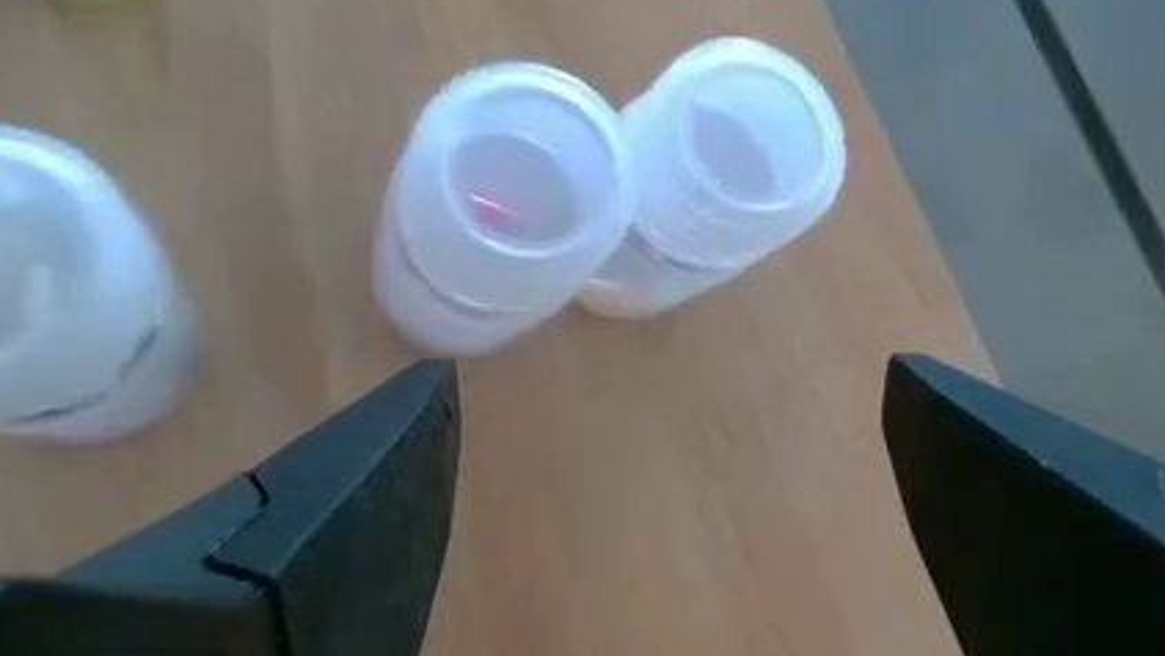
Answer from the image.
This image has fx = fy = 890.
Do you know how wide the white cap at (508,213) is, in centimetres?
Approximately 3.1 centimetres.
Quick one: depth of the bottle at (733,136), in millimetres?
132 millimetres from the camera.
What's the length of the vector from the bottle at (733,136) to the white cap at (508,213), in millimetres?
Just about 37 millimetres.
